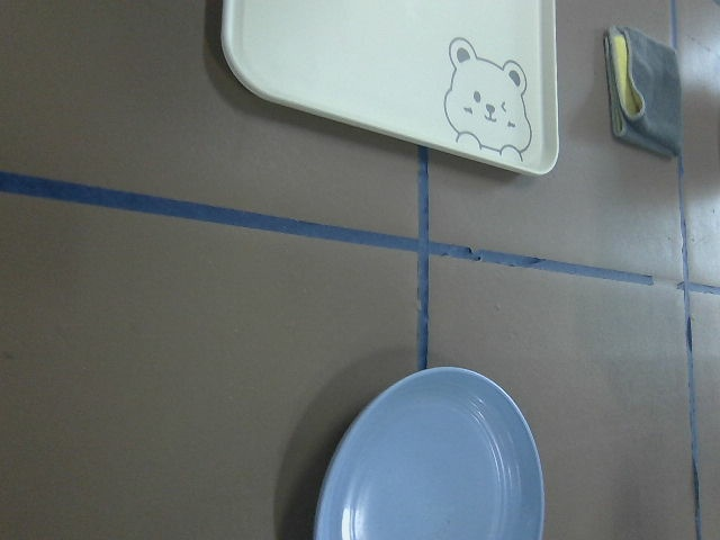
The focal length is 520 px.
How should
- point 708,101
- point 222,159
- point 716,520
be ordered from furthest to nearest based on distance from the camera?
1. point 708,101
2. point 716,520
3. point 222,159

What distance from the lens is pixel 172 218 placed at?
295mm

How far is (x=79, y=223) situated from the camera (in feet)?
0.88

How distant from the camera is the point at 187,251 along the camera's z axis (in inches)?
11.74

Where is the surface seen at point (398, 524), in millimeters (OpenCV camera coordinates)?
(26, 171, 353)

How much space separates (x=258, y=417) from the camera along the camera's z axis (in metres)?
0.31

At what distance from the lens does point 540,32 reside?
480 millimetres

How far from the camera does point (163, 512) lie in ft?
0.92

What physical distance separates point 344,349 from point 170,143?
0.17 metres

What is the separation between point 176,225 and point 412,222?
0.557 ft

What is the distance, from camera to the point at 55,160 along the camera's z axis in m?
0.27

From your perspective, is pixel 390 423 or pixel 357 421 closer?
pixel 357 421

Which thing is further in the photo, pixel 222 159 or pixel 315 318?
pixel 315 318

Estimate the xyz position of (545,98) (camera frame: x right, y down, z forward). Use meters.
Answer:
(0.168, -0.158, 0.475)

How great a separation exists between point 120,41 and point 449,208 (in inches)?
9.74

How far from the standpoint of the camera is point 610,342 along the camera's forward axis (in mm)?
507

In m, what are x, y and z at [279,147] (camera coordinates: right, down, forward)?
(-0.051, -0.079, 0.333)

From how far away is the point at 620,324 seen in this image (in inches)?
20.42

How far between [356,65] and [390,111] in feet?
0.13

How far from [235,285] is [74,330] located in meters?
0.09

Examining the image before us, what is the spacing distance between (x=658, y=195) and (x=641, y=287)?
4.42 inches

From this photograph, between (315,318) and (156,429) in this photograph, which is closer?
(156,429)

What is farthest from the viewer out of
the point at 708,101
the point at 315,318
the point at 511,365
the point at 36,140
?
the point at 708,101
